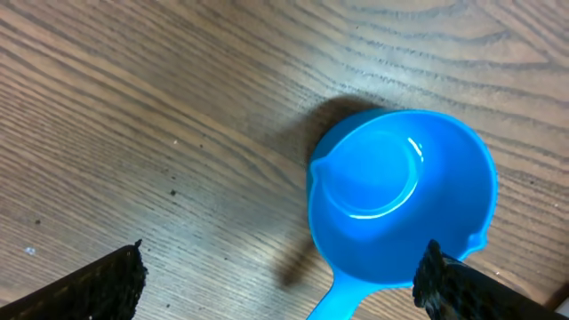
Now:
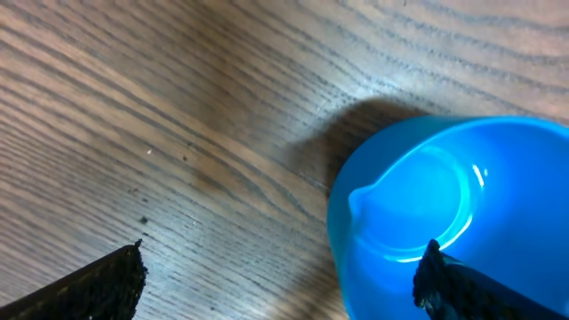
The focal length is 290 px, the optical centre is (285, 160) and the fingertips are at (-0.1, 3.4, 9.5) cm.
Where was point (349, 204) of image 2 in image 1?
[311, 173]
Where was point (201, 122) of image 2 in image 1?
[212, 119]
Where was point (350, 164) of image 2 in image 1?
[320, 146]
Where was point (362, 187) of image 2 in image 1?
[319, 158]
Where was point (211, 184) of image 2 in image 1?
[221, 164]
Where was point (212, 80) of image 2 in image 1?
[219, 89]
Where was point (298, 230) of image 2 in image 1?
[287, 197]
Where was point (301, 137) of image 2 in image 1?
[286, 127]
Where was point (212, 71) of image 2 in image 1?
[219, 82]
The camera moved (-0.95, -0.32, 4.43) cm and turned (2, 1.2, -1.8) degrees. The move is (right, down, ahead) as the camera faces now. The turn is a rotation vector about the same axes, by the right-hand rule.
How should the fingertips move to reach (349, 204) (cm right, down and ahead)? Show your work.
Match in image 1: (311, 173)
Lens distortion: small
Corrected for the turn = (311, 173) rotated by (-2, -1.2, 1.8) degrees = (304, 184)
Shift in x = 304 - 349 = -45 px
Pixels from centre = 304 - 285 = 19 px
Depth = (focal length × move right - pixels from centre × move ahead) / shift = (290 × (-0.95) - 19 × 4.43) / (-45) = (-275.5 - 84.17) / (-45) = -359.67 / (-45) = 8.0 cm
Right of the camera = (x - centre x) × depth / focal length = (349 - 285) × 8.0 / 290 = 1.8 cm
Down from the camera = (y - centre y) × depth / focal length = (204 - 160) × 8.0 / 290 = 1.2 cm
Offset = (right, down, depth) - fingertips = (1.8, 1.2, 8.0) - (-0.1, 3.4, 9.5) = (1.9, -2.2, -1.5) cm
Between the fingers? no
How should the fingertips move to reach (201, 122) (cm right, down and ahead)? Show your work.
Match in image 1: (212, 119)
Lens distortion: small
Corrected for the turn = (212, 119) rotated by (-2, -1.2, 1.8) degrees = (207, 127)
Shift in x = 207 - 201 = 6 px, too small to triangulate
Depth ≈ 11.9 cm
Right of the camera = (x - centre x) × depth / focal length = (201 - 285) × 11.9 / 290 = -3.4 cm
Down from the camera = (y - centre y) × depth / focal length = (122 - 160) × 11.9 / 290 = -1.6 cm
Offset = (right, down, depth) - fingertips = (-3.4, -1.6, 11.9) - (-0.1, 3.4, 9.5) = (-3.3, -5.0, 2.4) cm
Between the fingers? no
